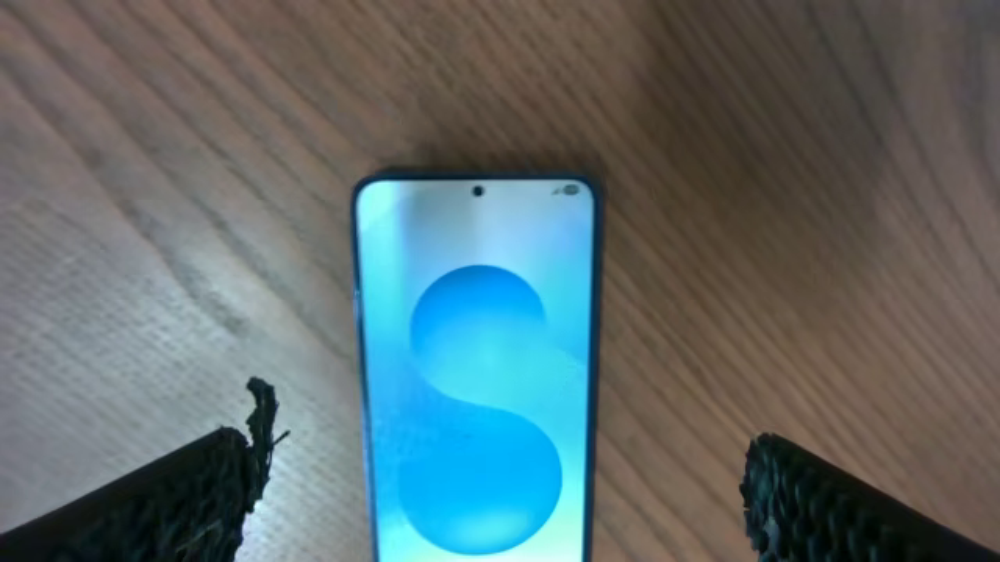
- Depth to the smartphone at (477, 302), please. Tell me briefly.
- The z-distance from the camera to the smartphone at (477, 302) is 0.159 m.
